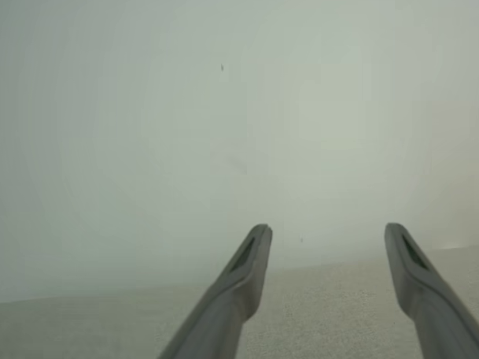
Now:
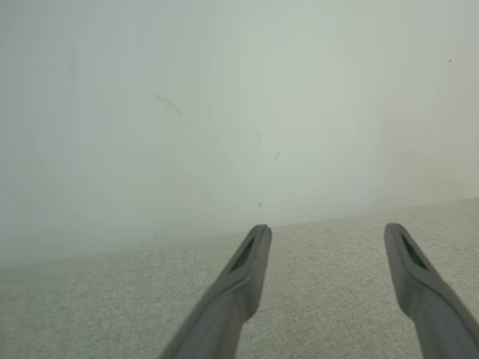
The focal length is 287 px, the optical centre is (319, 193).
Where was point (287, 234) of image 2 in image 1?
[322, 274]
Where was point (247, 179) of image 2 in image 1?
[292, 220]
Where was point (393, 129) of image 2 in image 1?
[421, 178]
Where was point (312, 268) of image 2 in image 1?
[340, 303]
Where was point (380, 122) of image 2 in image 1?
[409, 172]
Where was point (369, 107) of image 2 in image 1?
[399, 160]
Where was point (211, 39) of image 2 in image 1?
[271, 114]
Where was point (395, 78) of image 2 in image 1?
[423, 135]
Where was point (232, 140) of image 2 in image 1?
[282, 189]
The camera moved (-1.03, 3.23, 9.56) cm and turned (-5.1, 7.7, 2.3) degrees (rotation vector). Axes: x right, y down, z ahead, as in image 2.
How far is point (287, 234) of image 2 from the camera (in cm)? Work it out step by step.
In image 1: (322, 274)
Lens distortion: small
Without the rotation = (322, 274) rotated by (5.1, -7.7, -2.3) degrees = (286, 248)
Disparity in y = 248 - 234 = 14 px
Pixels from centre = 248 - 193 = 55 px
Depth = (focal length * move down - pixels from centre * move ahead) / disparity = (287 * 3.23 - 55 * 9.56) / 14 = (927.01 - 525.8) / 14 = 401.21 / 14 = 28.7 cm
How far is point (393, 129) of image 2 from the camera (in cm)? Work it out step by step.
In image 1: (421, 178)
Lens distortion: small
Without the rotation = (421, 178) rotated by (5.1, -7.7, -2.3) degrees = (379, 150)
Disparity in y = 150 - 129 = 21 px
Pixels from centre = 150 - 193 = -43 px
Depth = (focal length * move down - pixels from centre * move ahead) / disparity = (287 * 3.23 - (-43) * 9.56) / 21 = (927.01 - (-411.08)) / 21 = 1338.09 / 21 = 63.7 cm
